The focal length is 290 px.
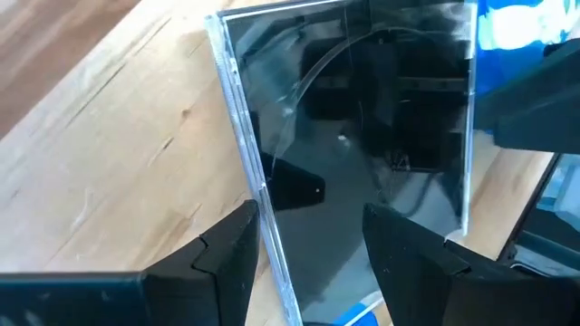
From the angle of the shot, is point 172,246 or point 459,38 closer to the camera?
point 172,246

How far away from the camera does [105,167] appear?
0.09 m

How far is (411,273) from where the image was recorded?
72 millimetres

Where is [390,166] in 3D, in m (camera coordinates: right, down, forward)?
(0.047, 0.000, 0.141)

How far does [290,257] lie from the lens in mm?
126

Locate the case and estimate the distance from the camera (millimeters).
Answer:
(363, 144), 131 millimeters

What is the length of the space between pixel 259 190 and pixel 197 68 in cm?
4.9

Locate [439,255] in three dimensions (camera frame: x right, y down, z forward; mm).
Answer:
(33, 20, 65)

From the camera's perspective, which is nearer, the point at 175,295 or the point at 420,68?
the point at 175,295

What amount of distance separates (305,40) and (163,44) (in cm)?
5.0

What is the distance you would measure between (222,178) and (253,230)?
0.03 metres

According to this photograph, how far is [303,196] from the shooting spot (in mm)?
123

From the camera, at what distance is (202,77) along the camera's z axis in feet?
0.33

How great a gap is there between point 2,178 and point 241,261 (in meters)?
0.07

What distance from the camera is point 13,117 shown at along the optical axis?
0.08 meters

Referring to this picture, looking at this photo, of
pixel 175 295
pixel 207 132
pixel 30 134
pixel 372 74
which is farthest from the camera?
pixel 372 74

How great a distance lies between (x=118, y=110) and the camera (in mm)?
89

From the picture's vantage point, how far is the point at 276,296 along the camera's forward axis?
13.8 centimetres
